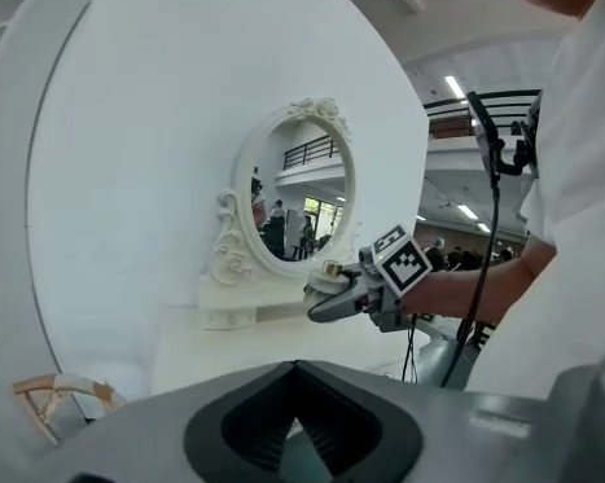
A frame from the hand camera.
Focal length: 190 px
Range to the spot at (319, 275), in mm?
318
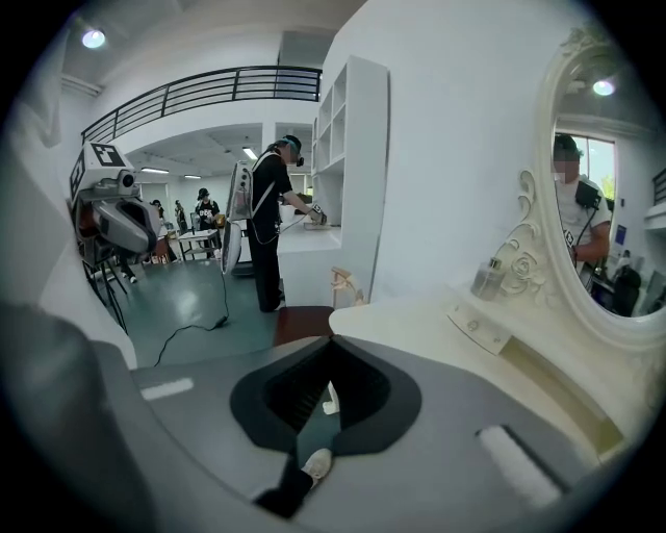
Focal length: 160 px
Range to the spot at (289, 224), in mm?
1652
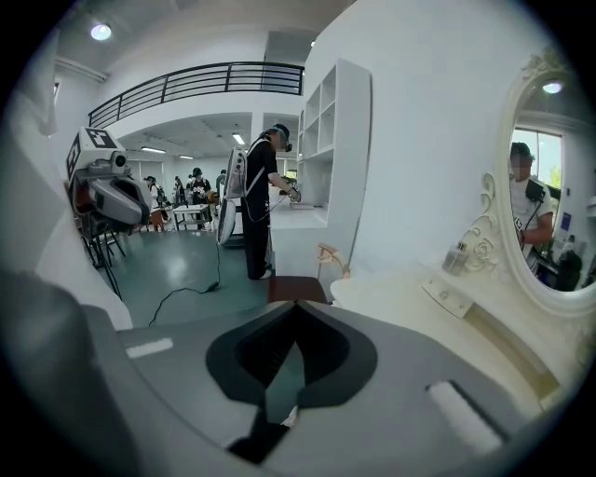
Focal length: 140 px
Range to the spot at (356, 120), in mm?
758
